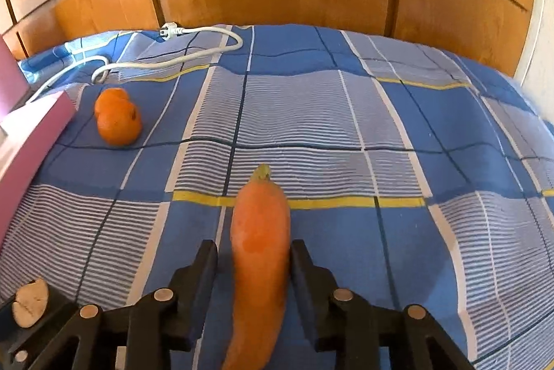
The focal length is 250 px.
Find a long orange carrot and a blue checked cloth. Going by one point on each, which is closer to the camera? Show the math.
Long orange carrot: at (259, 246), depth ≈ 10.5 cm
Blue checked cloth: at (401, 147), depth ≈ 16.8 cm
Compare the depths: 10.5 < 16.8
Closer to the camera: long orange carrot
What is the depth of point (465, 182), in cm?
14.0
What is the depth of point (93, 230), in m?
0.141
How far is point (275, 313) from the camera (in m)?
0.098
